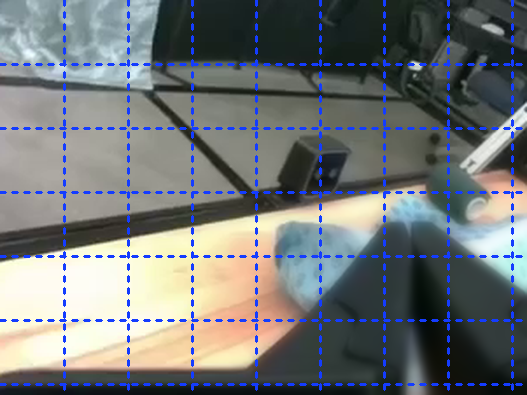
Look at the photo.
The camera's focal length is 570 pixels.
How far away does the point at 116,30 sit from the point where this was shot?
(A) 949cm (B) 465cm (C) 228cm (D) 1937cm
C
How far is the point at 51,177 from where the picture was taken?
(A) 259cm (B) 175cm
B
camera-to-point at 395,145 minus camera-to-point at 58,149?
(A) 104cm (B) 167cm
A
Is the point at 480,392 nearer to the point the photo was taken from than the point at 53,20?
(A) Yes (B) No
A
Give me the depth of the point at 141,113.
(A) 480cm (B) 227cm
B
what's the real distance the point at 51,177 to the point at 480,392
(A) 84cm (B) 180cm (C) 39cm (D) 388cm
B
